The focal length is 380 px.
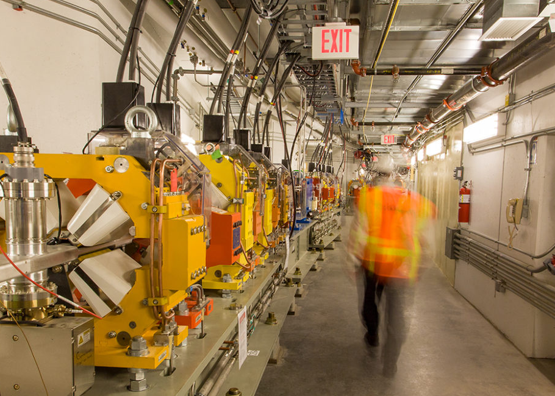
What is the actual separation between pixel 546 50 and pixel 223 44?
2.63 meters

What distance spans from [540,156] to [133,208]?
360 cm

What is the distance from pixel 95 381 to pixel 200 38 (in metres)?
2.88

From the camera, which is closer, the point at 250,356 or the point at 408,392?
the point at 250,356

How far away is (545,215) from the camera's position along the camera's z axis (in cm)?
340

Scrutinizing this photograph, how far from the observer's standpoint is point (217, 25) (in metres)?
3.22

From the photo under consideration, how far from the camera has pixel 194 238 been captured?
126 centimetres

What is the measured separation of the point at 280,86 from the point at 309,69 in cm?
100

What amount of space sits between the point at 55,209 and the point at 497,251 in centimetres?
445

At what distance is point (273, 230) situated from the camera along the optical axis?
10.4 feet

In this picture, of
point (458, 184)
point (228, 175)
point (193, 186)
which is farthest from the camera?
point (458, 184)

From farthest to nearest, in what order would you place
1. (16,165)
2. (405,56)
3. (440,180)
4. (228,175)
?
(440,180) > (405,56) > (228,175) > (16,165)

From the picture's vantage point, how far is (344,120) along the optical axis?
26.3 ft

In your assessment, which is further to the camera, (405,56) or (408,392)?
(405,56)

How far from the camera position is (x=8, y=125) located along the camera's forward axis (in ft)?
5.07

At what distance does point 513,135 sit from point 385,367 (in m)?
2.67

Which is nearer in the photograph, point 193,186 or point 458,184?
point 193,186

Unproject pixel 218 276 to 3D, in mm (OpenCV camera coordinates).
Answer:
(-342, 455, 2176)

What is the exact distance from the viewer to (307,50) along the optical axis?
12.8 ft

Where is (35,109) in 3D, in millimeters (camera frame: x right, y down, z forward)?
(-1402, -512, 2199)

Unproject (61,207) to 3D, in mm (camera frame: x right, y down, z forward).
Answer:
(-687, 31, 1206)

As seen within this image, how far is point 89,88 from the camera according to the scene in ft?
8.30

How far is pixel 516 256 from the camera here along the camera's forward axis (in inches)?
152
